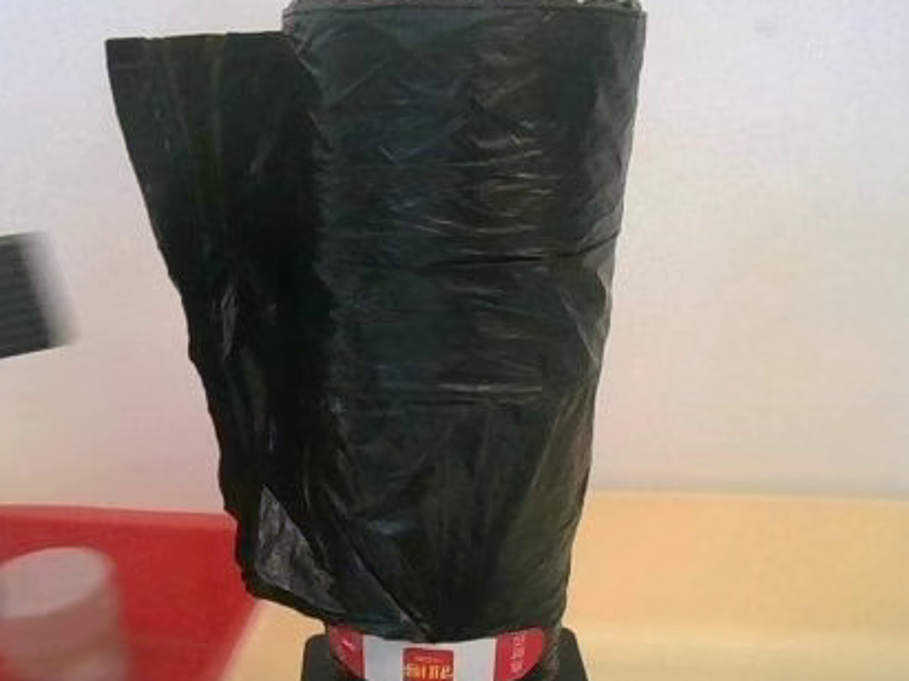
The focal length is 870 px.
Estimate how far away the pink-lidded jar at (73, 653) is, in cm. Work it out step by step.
Actual size ≈ 4.6 cm
Opposite edges: (6, 676), (122, 637)
Apparent size = √((122 - 6)² + (676 - 637)²) = 122 px
Depth = focal length · actual size / apparent size = 870 · 4.6 / 122 = 32.8 cm
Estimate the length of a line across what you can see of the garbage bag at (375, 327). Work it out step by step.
Actual size ≈ 8.9 cm
Opposite edges: (375, 1), (375, 633)
Apparent size = 633 - 1 = 632 px
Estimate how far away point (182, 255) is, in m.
0.116
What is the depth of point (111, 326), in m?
0.481
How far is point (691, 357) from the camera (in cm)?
42.3
